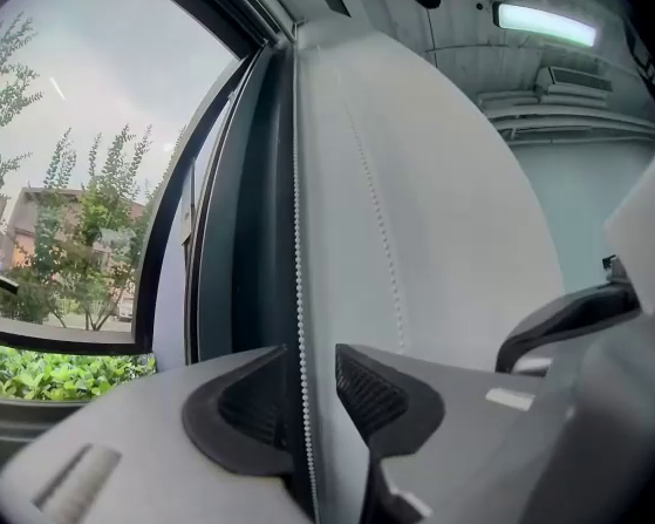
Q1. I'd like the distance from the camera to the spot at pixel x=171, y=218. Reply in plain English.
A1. The spot at pixel x=171, y=218 sits about 0.226 m away.

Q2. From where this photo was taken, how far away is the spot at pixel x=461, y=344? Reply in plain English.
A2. Its depth is about 0.108 m.

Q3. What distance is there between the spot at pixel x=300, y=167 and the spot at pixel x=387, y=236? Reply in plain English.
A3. Somewhere around 0.144 m.

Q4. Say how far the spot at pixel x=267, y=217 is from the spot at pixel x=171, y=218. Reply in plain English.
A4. Just about 0.210 m.

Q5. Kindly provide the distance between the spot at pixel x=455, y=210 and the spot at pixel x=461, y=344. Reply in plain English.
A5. Roughly 0.103 m in a straight line.

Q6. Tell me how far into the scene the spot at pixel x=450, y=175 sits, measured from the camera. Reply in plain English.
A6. Estimated at 0.129 m.

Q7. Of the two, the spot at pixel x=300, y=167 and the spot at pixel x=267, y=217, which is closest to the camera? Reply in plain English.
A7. The spot at pixel x=267, y=217 is closer to the camera.

